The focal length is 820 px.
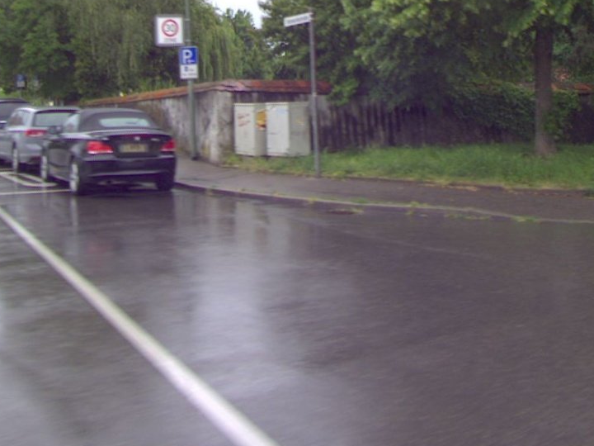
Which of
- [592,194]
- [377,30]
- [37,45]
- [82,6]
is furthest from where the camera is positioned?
[37,45]

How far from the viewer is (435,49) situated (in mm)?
15449

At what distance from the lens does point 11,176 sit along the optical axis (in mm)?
17094

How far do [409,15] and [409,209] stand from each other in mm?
2716

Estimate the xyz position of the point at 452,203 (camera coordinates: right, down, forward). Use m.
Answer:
(2.19, -0.28, 11.74)

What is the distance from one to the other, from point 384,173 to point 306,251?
8.58 ft

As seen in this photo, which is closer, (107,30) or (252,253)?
(252,253)

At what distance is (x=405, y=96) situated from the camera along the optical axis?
58.0 ft

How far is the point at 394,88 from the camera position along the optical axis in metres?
17.7

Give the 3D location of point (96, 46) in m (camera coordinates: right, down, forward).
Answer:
(-9.24, -7.75, 36.64)

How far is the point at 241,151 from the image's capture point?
16.9m

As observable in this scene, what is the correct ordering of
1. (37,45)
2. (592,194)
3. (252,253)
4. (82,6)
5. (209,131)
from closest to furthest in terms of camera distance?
1. (592,194)
2. (252,253)
3. (209,131)
4. (82,6)
5. (37,45)

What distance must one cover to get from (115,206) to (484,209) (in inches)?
233

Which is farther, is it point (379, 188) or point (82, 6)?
point (82, 6)

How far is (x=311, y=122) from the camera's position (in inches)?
700

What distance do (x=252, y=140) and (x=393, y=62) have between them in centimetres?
322

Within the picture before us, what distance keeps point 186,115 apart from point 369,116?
15.0 ft

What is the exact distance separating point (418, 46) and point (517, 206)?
214 inches

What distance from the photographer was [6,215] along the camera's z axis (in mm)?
10896

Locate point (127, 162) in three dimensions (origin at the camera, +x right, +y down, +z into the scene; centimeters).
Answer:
(-272, -93, 1303)

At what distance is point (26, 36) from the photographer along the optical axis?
37491mm

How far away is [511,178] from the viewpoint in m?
13.4
